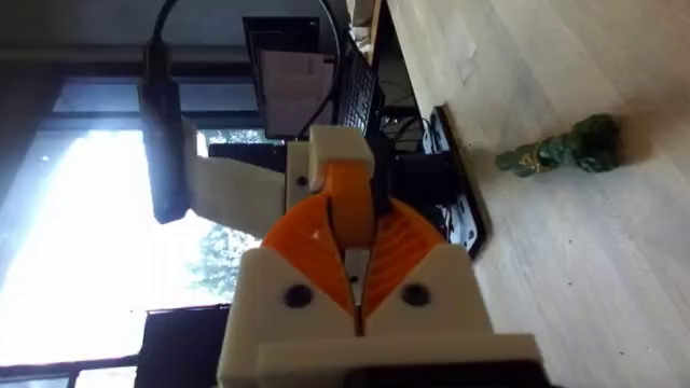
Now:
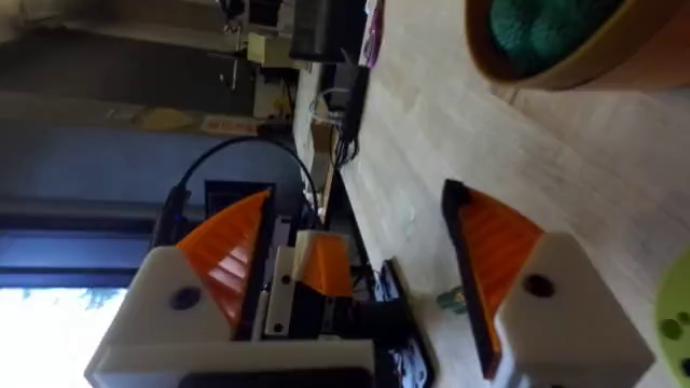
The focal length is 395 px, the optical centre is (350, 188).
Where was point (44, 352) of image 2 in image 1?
[134, 188]
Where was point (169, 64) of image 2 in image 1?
out of view
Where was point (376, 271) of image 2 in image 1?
[425, 119]
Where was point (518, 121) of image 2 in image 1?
out of view
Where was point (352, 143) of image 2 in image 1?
out of view
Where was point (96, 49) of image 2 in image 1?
out of view
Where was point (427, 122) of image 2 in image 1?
out of view
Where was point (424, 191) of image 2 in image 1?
[489, 16]
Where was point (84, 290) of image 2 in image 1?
hidden
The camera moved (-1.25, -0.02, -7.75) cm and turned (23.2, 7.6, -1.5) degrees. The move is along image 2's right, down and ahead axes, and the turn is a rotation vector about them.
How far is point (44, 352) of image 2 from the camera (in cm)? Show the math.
Same point in image 1: (134, 188)
Lens distortion: small
Corrected for the turn = (134, 188) rotated by (-23.2, -7.6, 1.5) degrees = (33, 358)
Parallax in x = 33 - 44 = -11 px
Pixels from centre = 33 - 350 = -317 px
Depth = (focal length * move right - pixels from centre * move ahead) / parallax = (395 * (-1.25) - (-317) * (-7.75)) / (-11) = (-493.75 - 2456.75) / (-11) = -2950.5 / (-11) = 268.2 cm
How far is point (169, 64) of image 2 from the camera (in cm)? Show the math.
Same point in image 1: out of view, so can't triangulate
Depth: about 392.0 cm
